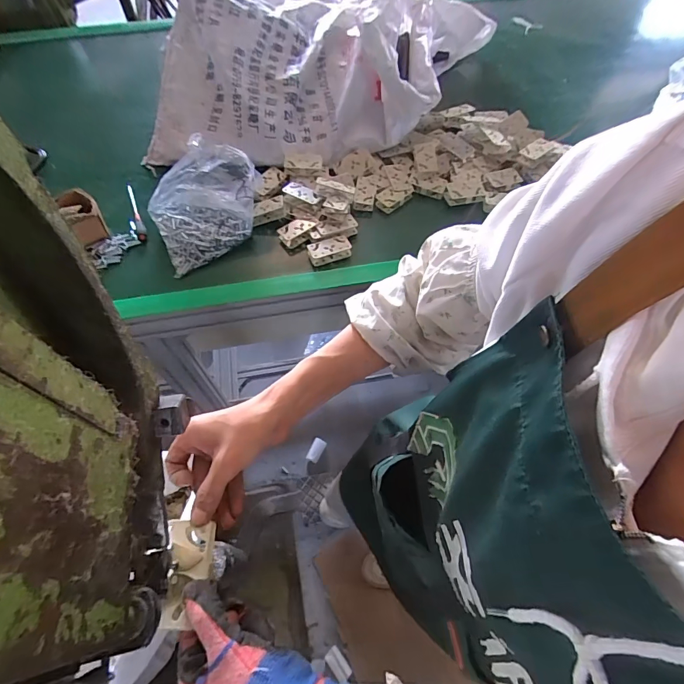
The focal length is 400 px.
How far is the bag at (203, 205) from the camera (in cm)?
77.2
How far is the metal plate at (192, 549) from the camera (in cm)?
33.8
